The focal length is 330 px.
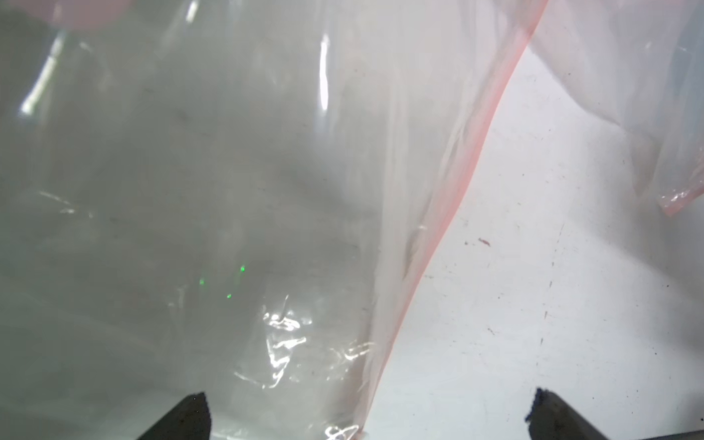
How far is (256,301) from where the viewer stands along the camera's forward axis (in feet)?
0.39

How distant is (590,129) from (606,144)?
0.075 feet

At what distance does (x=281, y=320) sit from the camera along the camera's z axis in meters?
0.12

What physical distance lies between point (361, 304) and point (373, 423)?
54 millimetres

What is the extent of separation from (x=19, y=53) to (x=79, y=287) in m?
0.06

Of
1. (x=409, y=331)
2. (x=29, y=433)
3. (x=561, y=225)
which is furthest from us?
(x=561, y=225)

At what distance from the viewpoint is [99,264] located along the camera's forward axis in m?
0.10

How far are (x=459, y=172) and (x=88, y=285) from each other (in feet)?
0.47

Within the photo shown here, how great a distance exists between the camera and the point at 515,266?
186mm

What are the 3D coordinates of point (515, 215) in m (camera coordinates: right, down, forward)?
(0.090, -0.002, 0.180)

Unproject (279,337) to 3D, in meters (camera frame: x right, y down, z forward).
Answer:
(-0.026, 0.041, 0.126)

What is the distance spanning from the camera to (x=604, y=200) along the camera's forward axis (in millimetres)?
223

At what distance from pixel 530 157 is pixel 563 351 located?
130 mm

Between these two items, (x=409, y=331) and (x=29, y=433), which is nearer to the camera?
(x=29, y=433)

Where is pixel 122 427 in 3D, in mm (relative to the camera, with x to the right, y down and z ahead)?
(-69, 59, 106)

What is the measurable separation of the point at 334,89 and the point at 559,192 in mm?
155

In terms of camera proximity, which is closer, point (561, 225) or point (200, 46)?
point (200, 46)

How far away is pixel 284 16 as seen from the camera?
110 millimetres

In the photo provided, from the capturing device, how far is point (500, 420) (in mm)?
195

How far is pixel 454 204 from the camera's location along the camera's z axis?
15.8cm

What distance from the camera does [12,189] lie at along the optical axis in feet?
0.29

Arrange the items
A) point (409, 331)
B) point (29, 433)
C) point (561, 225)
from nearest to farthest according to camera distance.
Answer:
point (29, 433), point (409, 331), point (561, 225)

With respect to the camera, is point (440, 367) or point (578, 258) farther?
point (578, 258)
